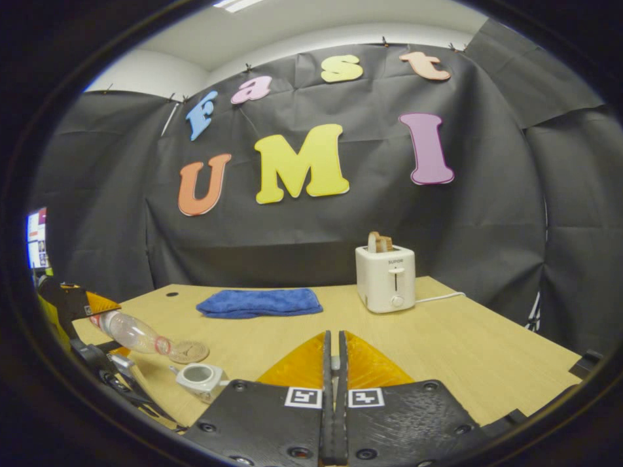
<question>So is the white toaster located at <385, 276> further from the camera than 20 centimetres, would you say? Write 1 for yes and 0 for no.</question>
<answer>1</answer>
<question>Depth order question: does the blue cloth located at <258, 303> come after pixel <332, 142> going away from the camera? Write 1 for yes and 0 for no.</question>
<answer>0</answer>
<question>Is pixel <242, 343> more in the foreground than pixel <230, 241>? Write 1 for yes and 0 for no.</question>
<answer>1</answer>
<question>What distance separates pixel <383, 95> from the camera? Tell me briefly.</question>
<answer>Roughly 65 centimetres from the viewpoint.</answer>
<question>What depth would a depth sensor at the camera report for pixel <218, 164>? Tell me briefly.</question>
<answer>Looks like 87 centimetres.</answer>
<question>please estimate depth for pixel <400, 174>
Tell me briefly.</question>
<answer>61 centimetres from the camera.</answer>
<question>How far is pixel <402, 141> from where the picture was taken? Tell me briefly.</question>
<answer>60 centimetres or so.</answer>
